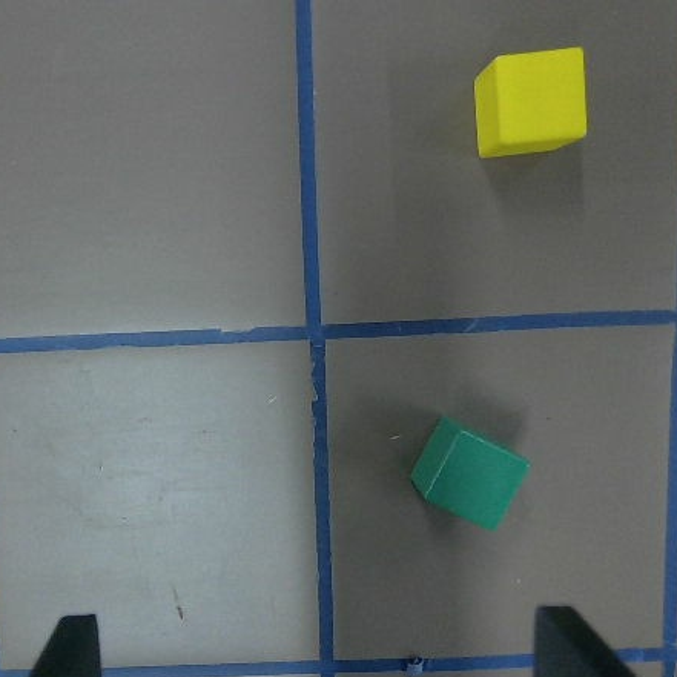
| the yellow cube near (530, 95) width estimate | 6.0 cm. |
